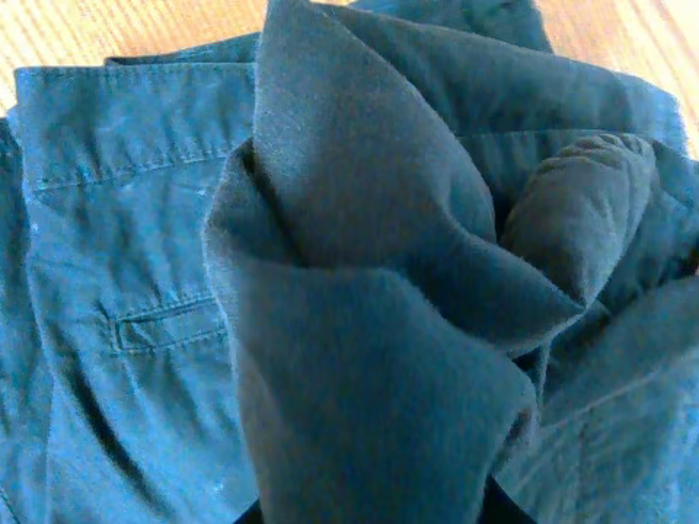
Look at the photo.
is the camera less than 5 centimeters away from point (x=300, y=414)
Yes or no?
Answer:
No.
Which object, point (x=559, y=29) or point (x=195, y=482), has more distance to the camera? Tell me briefly.
Answer:
Point (x=559, y=29) lies farther out.
I want to know how far point (x=57, y=89) is from the camera. Tell me briefly.
Answer:
Roughly 23.1 centimeters.
